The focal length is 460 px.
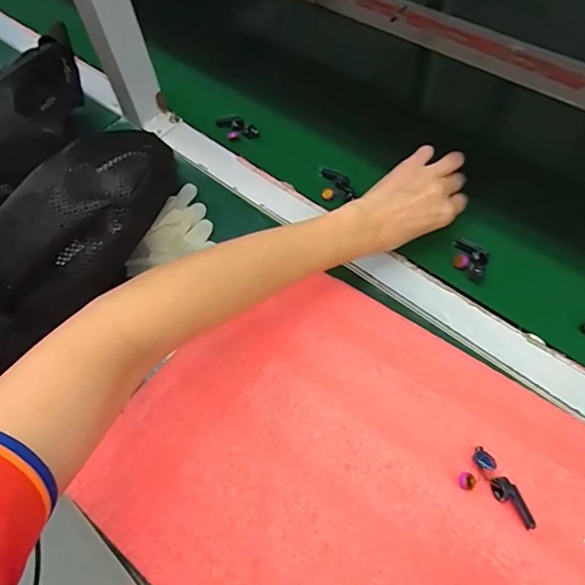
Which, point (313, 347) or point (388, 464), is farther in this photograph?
point (313, 347)

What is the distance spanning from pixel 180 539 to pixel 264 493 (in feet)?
0.215

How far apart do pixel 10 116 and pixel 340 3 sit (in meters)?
0.483

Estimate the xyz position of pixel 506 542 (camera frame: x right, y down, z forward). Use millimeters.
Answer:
(141, 165, 300)

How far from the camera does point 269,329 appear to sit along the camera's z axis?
1.291 feet

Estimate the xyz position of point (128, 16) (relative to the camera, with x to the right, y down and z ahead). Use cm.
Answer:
(-16.5, -27.7, 45.6)

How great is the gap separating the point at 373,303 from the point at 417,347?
0.176 ft

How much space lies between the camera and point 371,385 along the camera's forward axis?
1.187 feet

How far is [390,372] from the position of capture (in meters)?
0.367

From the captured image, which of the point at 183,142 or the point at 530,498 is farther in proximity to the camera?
the point at 183,142

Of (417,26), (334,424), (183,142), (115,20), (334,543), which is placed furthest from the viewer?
(417,26)

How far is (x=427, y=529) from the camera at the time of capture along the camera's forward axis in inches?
12.09

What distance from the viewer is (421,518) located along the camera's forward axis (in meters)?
0.311

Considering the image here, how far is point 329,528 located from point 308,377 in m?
0.110

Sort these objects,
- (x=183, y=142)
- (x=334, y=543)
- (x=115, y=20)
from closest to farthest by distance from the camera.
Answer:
(x=334, y=543)
(x=115, y=20)
(x=183, y=142)

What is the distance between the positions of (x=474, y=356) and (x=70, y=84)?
526mm

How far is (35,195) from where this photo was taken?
365 mm

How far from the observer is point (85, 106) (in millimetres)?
537

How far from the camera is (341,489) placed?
1.064ft

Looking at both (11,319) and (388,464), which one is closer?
(388,464)

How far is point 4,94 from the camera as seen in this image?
434 millimetres

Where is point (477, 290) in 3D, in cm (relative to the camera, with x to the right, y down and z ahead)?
(16.5, -0.2, 40.8)

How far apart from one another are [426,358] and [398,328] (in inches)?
1.34
